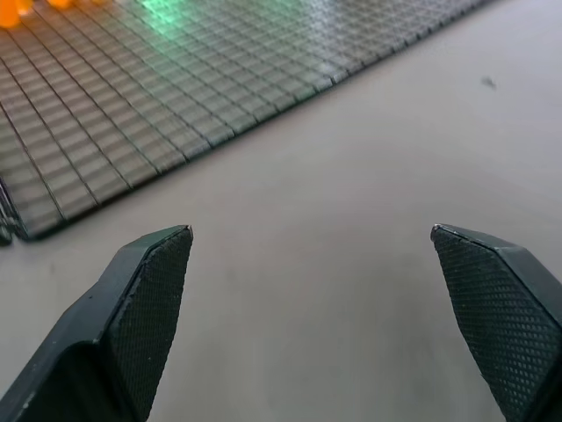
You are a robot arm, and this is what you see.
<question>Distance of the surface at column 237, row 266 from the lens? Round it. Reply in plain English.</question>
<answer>11 centimeters, roughly.</answer>
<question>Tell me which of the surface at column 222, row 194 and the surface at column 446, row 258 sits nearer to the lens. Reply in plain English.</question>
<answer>Going with the surface at column 446, row 258.</answer>
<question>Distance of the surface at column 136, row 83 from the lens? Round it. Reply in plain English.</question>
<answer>Estimated at 19 centimeters.</answer>
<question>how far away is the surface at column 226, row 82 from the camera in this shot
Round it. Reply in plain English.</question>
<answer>19 centimeters, roughly.</answer>
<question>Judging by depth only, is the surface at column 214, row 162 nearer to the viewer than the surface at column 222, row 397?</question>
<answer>No.</answer>
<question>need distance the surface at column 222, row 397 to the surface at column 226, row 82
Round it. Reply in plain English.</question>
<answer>About 15 centimeters, straight-line.</answer>
